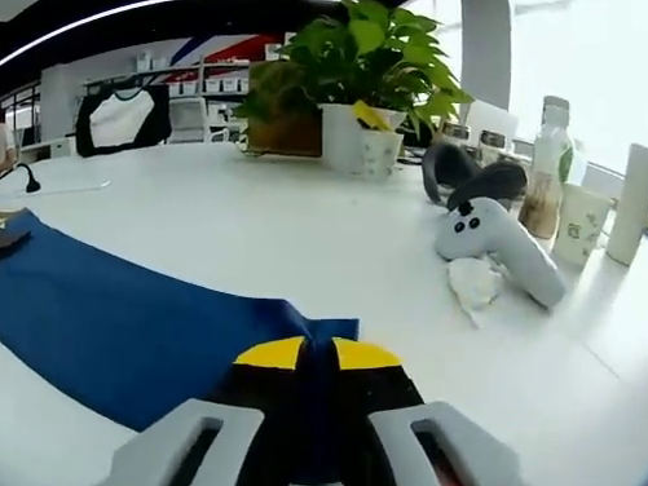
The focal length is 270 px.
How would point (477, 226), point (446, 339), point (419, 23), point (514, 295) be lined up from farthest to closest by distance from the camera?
point (419, 23) > point (477, 226) > point (514, 295) > point (446, 339)

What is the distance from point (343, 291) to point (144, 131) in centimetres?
106.3

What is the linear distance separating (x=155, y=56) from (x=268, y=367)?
5.957m

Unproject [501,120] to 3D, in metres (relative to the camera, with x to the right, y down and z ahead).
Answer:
(0.575, -0.375, 0.675)

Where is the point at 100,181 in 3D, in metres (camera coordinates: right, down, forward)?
(-0.408, -0.100, 0.364)

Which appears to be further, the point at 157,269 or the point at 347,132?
the point at 347,132

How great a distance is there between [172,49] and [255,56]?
1.714 m

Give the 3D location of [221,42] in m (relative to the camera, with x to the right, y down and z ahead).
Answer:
(-1.931, -3.738, 3.831)

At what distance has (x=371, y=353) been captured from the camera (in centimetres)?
9.8

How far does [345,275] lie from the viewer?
190 mm

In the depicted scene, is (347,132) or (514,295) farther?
(347,132)

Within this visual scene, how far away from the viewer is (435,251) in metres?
0.232

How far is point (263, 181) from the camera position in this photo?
406 millimetres

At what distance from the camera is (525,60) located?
1.262 metres

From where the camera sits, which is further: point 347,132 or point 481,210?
point 347,132

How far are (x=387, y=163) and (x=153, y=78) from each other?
5554 mm

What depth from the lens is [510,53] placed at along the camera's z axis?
4.408 ft

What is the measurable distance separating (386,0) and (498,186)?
4187 mm

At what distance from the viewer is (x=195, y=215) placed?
26.5cm

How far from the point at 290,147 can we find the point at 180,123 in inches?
78.86

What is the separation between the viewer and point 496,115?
657 mm

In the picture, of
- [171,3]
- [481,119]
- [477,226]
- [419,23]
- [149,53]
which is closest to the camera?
[477,226]

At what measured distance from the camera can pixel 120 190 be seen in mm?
329
